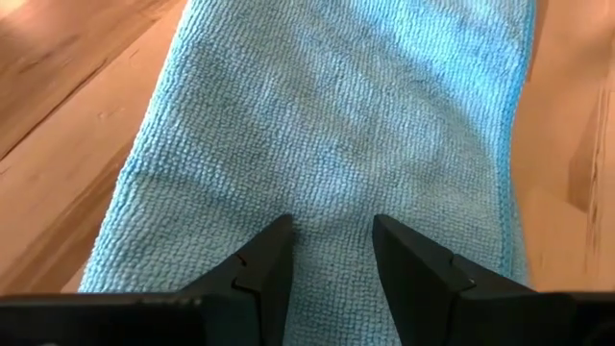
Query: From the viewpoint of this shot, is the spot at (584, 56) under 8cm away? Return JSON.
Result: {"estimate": false}
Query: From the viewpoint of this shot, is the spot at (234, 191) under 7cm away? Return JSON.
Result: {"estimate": false}
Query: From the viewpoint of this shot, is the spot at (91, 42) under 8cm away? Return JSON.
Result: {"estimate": false}
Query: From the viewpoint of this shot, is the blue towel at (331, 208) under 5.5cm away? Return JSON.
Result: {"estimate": false}
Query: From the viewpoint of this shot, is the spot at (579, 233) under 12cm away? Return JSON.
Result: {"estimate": false}
